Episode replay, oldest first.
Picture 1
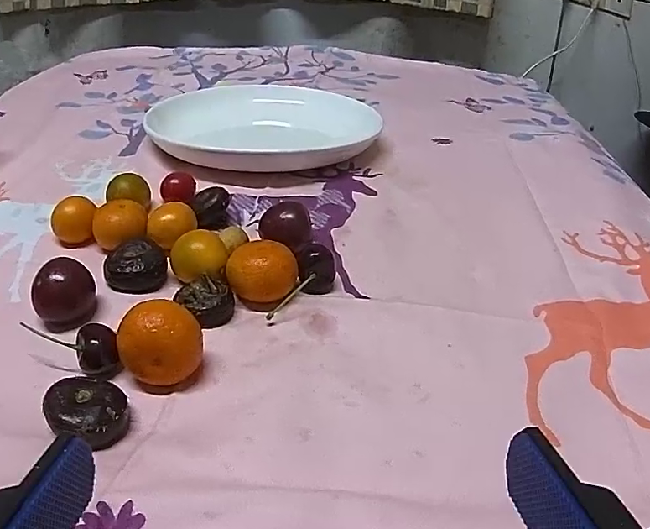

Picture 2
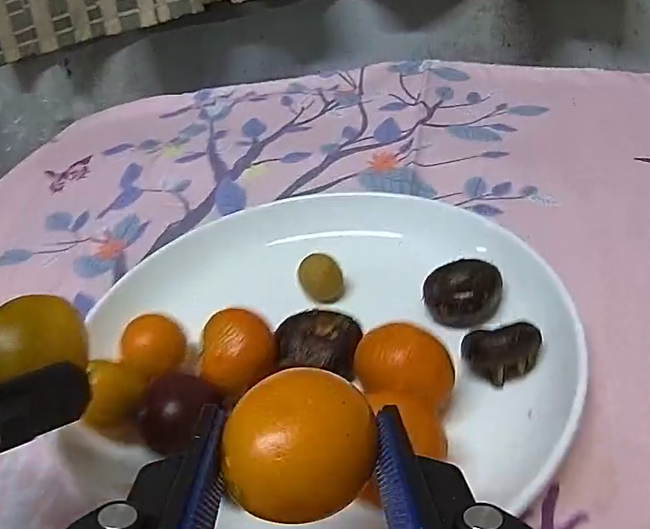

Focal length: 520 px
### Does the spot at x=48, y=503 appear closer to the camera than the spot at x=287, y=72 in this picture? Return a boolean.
true

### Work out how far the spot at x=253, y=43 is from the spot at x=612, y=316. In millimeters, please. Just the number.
972

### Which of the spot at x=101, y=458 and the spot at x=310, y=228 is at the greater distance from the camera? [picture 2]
spot at x=310, y=228

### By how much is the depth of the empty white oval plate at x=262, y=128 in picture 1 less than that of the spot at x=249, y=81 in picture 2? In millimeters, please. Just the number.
494

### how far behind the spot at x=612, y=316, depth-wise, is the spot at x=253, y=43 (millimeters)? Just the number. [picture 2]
777

